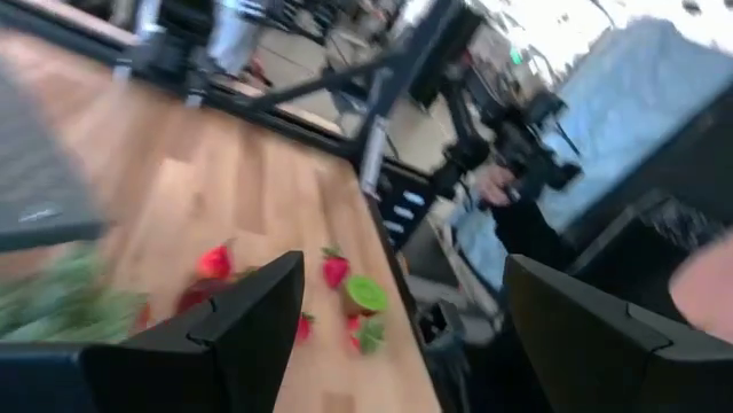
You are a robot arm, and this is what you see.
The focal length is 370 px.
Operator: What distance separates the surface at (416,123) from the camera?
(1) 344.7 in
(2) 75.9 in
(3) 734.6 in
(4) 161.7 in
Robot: 4
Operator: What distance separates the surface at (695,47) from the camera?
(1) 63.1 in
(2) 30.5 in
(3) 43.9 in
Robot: 1
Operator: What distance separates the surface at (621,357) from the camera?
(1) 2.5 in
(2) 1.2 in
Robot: 1
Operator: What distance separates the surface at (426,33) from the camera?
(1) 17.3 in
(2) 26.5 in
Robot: 2
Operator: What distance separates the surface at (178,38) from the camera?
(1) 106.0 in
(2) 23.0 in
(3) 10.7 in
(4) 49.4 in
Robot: 2
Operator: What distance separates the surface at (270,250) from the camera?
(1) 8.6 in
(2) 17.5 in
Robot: 2
